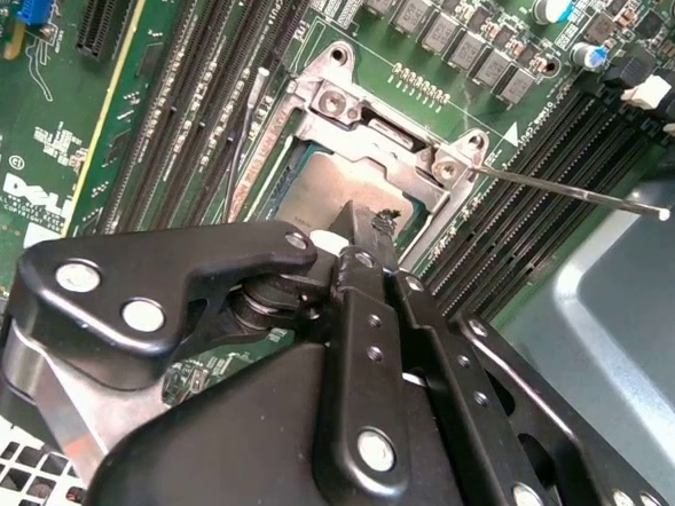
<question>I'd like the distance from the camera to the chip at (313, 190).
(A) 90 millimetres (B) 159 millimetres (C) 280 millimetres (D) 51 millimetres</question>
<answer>(B)</answer>
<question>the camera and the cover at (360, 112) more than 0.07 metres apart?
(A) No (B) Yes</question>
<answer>(B)</answer>
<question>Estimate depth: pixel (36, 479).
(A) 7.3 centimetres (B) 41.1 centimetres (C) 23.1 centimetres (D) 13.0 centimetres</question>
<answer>(C)</answer>
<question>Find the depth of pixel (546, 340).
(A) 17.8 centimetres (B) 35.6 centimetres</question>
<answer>(A)</answer>
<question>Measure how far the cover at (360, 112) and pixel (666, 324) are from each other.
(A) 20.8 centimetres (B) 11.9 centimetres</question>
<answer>(B)</answer>
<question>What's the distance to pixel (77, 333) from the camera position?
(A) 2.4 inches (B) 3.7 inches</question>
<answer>(A)</answer>
